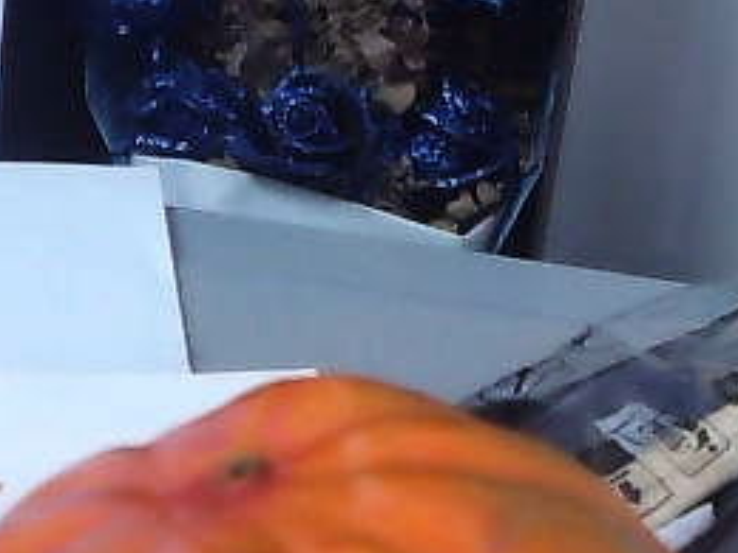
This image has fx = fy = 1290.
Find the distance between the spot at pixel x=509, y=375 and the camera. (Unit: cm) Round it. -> Close to 25 centimetres.
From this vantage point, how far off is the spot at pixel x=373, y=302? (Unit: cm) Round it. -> Close to 28 centimetres.
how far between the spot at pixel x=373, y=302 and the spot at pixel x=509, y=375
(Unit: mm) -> About 39 millimetres apart.
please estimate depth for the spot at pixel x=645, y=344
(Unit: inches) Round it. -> About 10 inches.
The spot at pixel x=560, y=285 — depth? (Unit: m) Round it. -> About 0.30 metres from the camera.
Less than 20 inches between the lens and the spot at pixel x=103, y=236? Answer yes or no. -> Yes.
